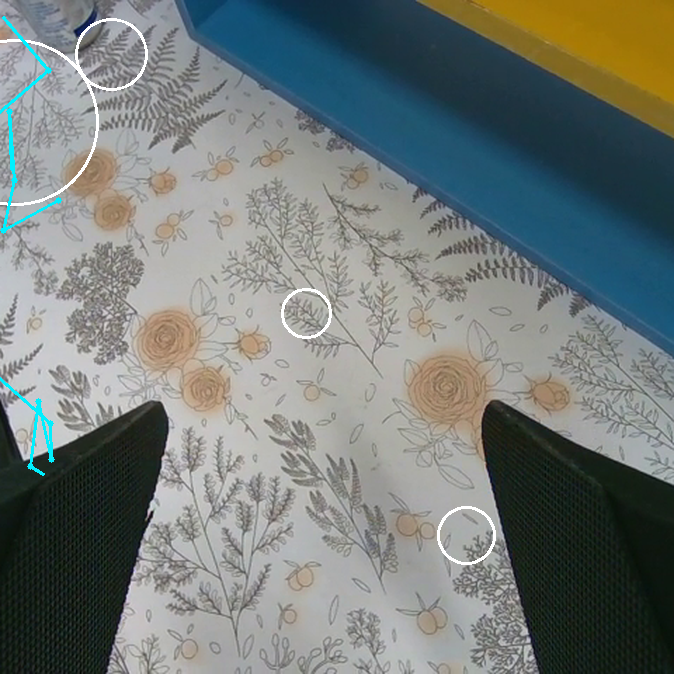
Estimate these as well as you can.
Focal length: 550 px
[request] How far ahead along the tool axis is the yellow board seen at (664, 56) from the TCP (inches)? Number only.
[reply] 5.0
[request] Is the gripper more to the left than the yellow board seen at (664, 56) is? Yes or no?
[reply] yes
